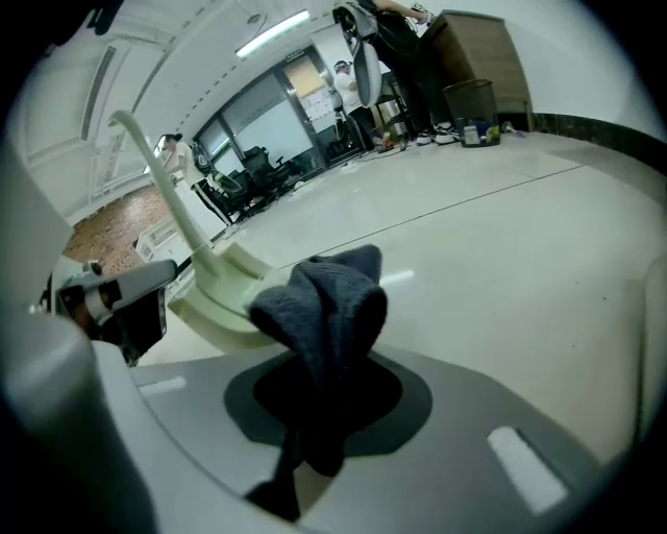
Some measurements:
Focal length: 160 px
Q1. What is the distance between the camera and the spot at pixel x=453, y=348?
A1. I'd say 87 millimetres.

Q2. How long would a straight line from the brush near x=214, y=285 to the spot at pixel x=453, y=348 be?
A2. It's about 213 millimetres.

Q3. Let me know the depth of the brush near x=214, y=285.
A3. It's roughly 135 millimetres from the lens.

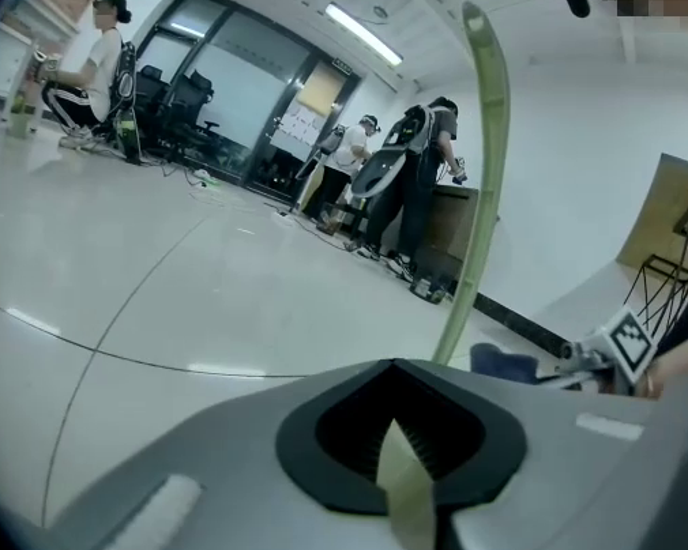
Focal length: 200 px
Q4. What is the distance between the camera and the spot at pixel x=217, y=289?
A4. I'd say 366 millimetres.

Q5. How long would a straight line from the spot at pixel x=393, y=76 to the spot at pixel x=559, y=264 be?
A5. It's about 3793 millimetres.

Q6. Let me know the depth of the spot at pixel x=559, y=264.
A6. It's roughly 881 millimetres from the lens.

